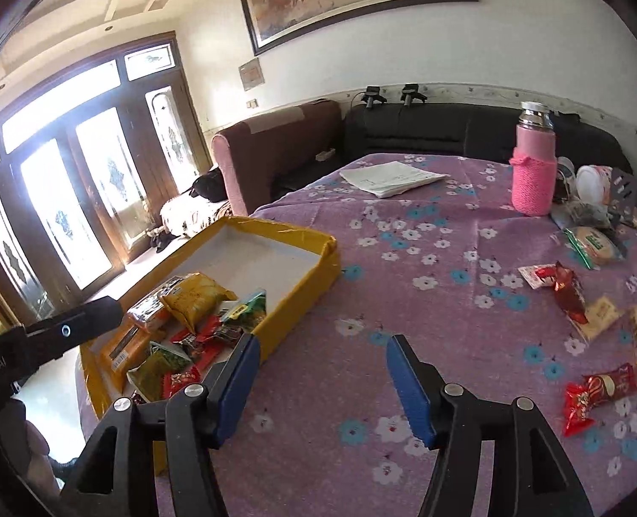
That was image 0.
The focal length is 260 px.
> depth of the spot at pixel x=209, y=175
approximately 185.2cm
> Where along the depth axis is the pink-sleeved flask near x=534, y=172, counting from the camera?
approximately 27.9cm
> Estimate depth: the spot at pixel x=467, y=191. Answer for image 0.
approximately 42.8cm
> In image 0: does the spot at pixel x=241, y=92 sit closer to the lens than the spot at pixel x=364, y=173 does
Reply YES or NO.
NO
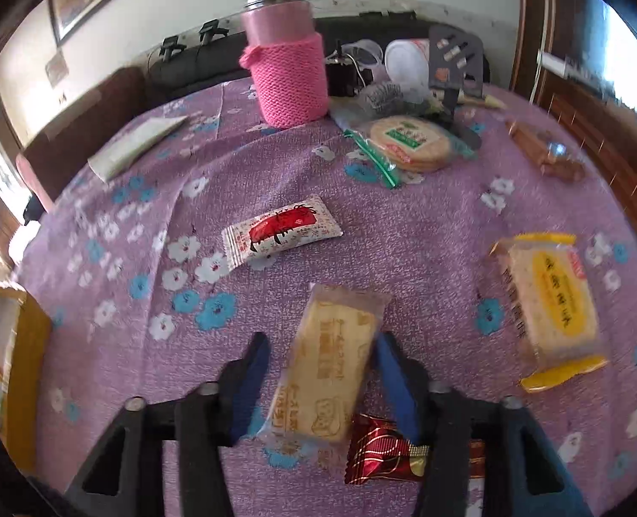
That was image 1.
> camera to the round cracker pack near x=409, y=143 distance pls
approximately 19.9cm
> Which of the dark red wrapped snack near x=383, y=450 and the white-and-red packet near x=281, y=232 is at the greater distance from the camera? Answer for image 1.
the white-and-red packet
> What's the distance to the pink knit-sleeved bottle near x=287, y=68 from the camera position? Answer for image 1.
approximately 20.3cm
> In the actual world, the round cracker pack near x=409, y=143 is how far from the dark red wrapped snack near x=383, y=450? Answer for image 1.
approximately 21.8cm
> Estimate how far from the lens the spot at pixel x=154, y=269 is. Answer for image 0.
approximately 33.1cm
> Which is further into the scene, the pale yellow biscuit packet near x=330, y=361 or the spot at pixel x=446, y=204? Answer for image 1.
the spot at pixel x=446, y=204
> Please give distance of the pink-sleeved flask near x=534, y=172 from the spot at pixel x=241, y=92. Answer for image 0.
approximately 275.2cm
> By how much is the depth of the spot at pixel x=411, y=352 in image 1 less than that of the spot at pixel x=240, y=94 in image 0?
213.3cm
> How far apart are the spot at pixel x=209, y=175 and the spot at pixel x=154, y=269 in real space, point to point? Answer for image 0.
approximately 177.2cm
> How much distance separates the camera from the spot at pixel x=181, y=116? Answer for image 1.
approximately 36.5cm
